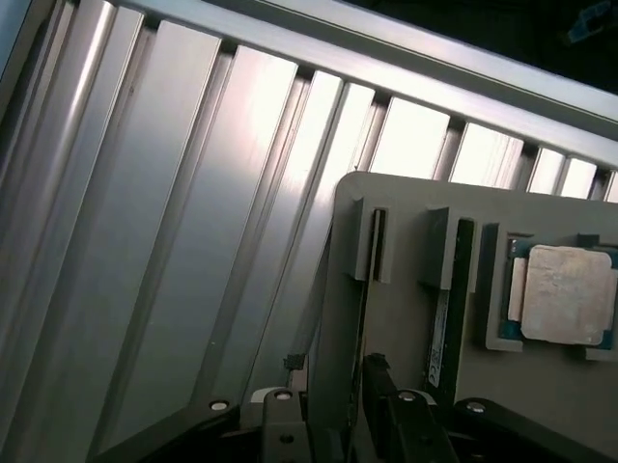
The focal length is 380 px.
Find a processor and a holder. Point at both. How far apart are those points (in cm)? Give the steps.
Processor: pixel (568, 293), depth ≈ 16.9 cm
Holder: pixel (406, 203), depth ≈ 18.2 cm
Difference in the image plane ≈ 8.2 cm
Depth difference = 18.2 - 16.9 = 1.3 cm
Total distance = sqrt(difference in the image plane^2 + depth difference^2) = sqrt(8.2^2 + 1.3^2) = 8.3 cm
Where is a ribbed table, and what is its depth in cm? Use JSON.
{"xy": [146, 241], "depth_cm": 18.4}
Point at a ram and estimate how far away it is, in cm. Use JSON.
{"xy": [438, 341], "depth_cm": 16.9}
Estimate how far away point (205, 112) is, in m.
0.187
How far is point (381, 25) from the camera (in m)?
0.189
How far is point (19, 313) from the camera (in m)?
0.182
